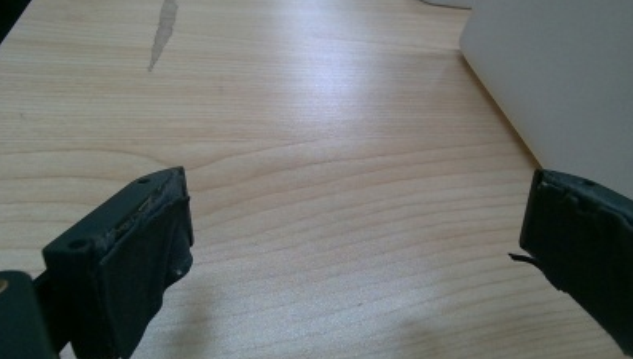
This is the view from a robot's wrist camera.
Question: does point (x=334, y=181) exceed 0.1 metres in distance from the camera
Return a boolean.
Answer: True

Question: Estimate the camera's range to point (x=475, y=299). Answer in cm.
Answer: 14.1 centimetres.

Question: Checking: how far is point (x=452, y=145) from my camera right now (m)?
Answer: 0.201 metres.

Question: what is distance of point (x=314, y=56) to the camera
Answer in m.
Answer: 0.240 metres.

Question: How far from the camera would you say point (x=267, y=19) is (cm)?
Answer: 26.3 centimetres.

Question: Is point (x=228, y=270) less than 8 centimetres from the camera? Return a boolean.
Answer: False

